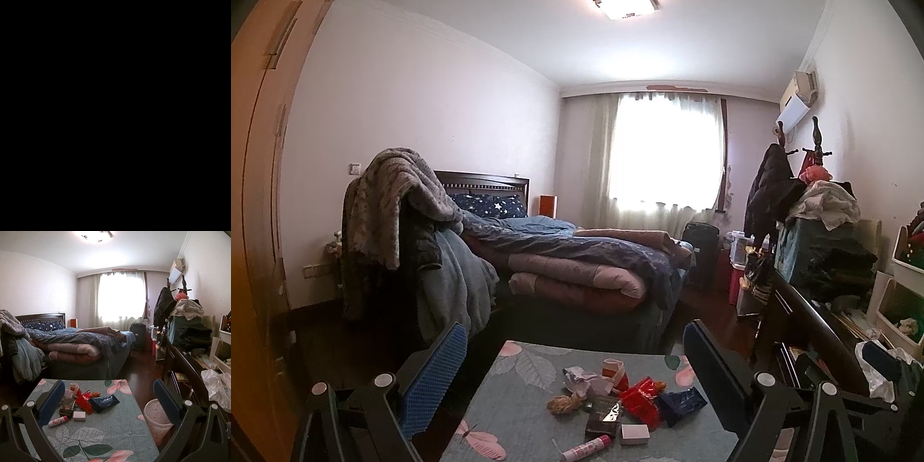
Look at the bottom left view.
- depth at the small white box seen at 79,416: 0.352m.
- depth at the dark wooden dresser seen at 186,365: 0.674m.
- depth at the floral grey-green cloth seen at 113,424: 0.342m.
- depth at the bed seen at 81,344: 0.870m.
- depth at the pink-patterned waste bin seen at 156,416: 0.610m.
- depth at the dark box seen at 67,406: 0.387m.
